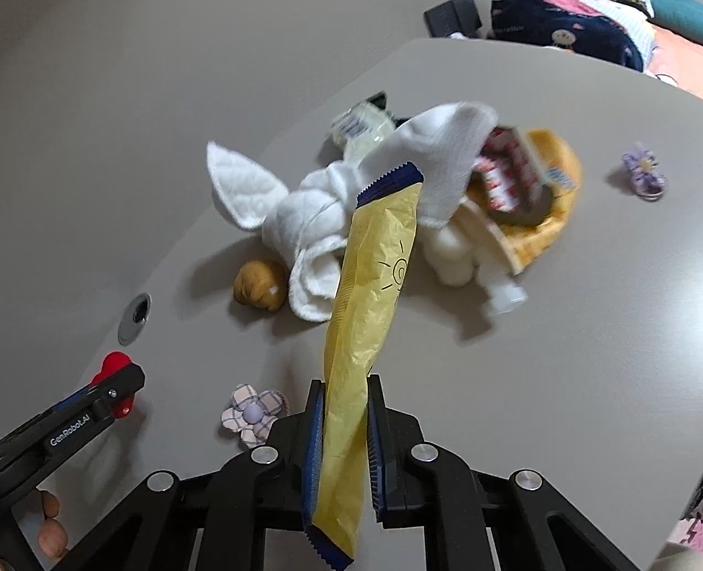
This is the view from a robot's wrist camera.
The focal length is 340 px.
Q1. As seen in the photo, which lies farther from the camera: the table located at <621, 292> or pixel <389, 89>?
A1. Pixel <389, 89>.

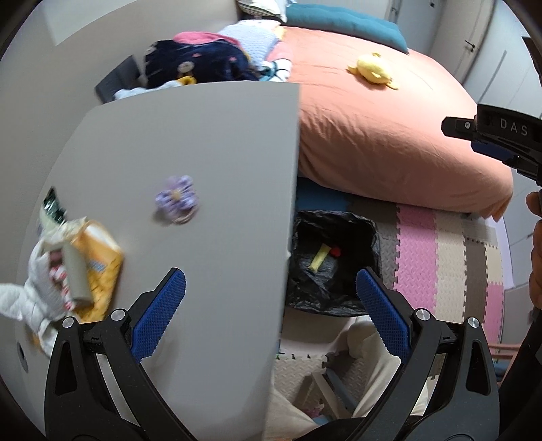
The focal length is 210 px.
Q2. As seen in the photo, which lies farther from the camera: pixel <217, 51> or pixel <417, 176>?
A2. Pixel <417, 176>.

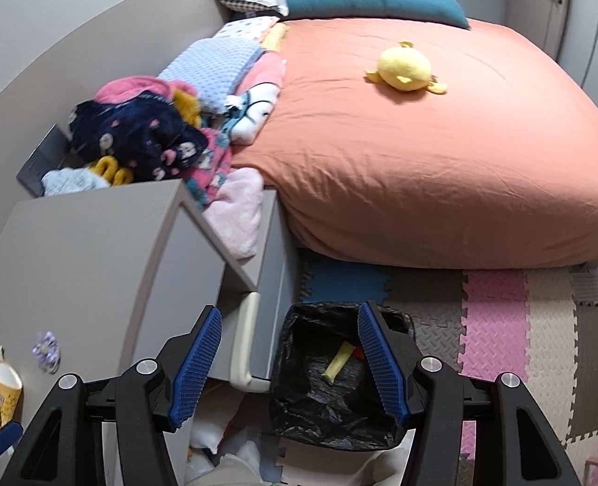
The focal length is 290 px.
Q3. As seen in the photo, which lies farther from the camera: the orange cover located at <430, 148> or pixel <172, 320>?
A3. The orange cover located at <430, 148>.

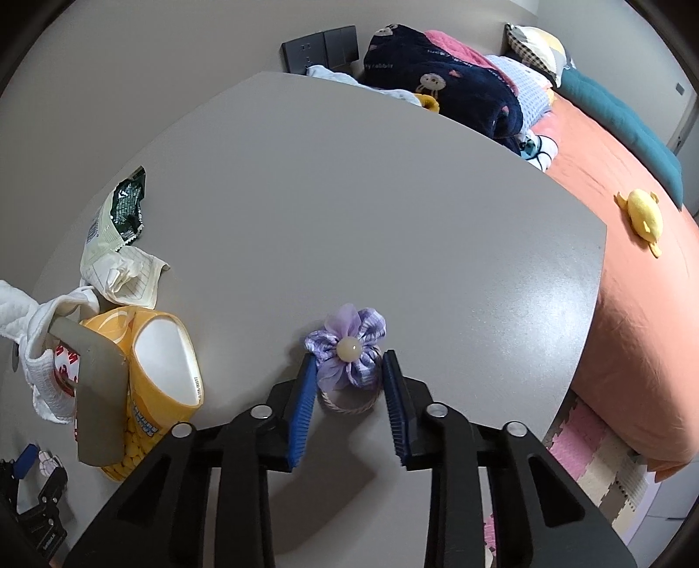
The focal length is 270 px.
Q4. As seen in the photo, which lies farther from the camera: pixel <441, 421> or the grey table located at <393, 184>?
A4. The grey table located at <393, 184>.

